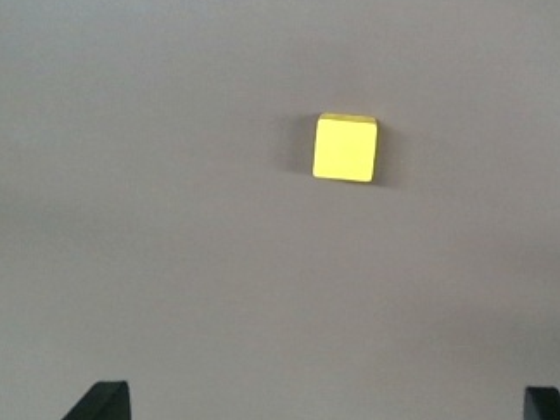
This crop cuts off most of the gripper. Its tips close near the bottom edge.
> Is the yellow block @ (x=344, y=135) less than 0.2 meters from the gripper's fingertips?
no
